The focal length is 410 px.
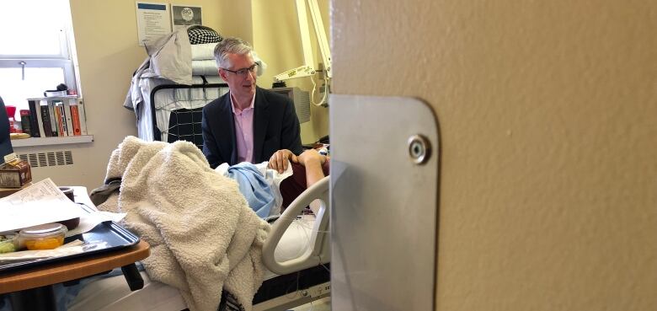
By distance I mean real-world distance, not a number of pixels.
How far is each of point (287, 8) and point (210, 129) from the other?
128cm

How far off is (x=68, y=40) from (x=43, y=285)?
8.32ft

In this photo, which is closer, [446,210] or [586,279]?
[586,279]

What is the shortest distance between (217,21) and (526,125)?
10.0 ft

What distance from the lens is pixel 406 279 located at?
1.09 ft

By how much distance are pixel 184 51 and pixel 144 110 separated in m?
0.44

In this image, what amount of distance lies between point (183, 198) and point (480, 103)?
110cm

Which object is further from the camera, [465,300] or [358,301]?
[358,301]

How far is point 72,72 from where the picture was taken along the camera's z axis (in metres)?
2.78

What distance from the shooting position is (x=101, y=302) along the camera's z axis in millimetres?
1053

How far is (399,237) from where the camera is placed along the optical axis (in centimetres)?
33

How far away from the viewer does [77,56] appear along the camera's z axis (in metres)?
2.57

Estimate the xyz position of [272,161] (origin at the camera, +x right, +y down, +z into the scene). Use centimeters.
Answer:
(-24, 2, 174)

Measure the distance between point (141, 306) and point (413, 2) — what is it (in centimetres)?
107

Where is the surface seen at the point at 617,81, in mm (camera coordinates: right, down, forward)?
(142, -36, 203)

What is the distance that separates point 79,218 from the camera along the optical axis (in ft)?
3.24

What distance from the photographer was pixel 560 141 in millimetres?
228

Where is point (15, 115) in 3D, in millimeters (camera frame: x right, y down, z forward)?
(-1963, -248, 2598)

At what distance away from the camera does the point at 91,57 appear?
260cm

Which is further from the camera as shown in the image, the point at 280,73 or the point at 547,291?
the point at 280,73

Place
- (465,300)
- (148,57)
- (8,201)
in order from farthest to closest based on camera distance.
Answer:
(148,57), (8,201), (465,300)

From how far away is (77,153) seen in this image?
8.63ft

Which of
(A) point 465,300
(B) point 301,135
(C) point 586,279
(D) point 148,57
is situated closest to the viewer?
(C) point 586,279
